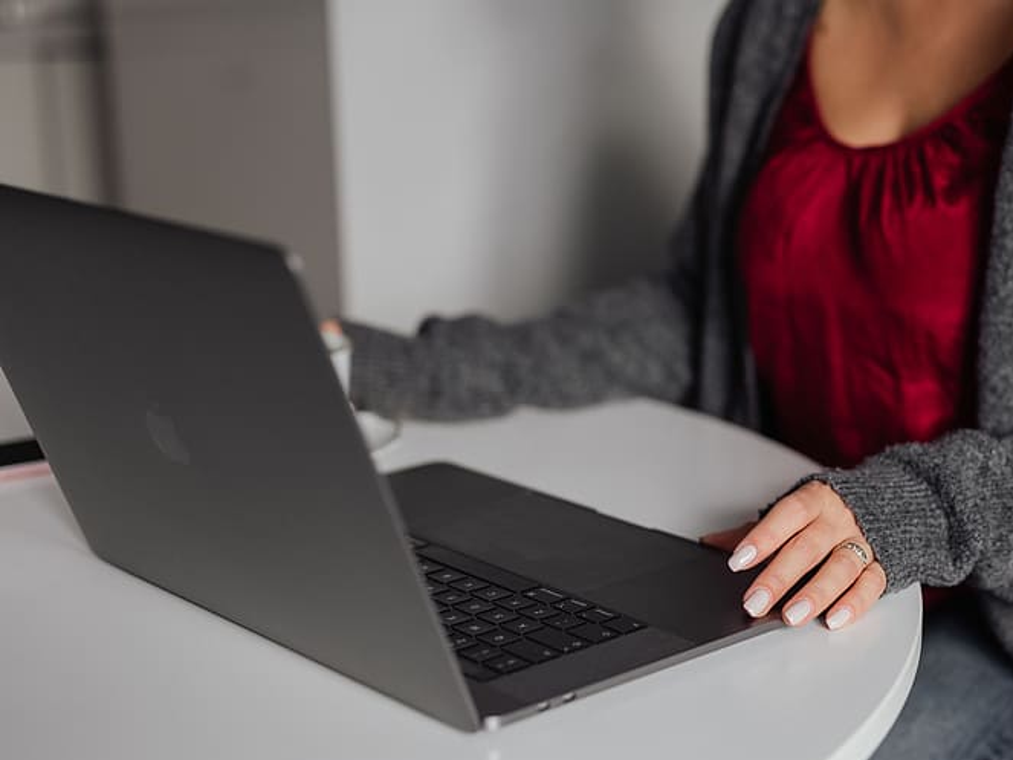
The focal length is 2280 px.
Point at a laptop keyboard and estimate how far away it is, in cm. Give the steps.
Position in the image: (511, 615)
Opposite edges: (425, 587), (642, 627)
Size in pixels = √((642 - 425)² + (627 - 587)²) = 221 px
Physical size ≈ 11.7 cm
Depth = focal length · physical size / size in pixels = 2280 · 11.7 / 221 = 120.7 cm
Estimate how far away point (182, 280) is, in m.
1.044
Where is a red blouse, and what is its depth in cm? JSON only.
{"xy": [870, 272], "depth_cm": 158.1}
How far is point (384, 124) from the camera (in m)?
2.119
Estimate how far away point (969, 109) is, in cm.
155.2
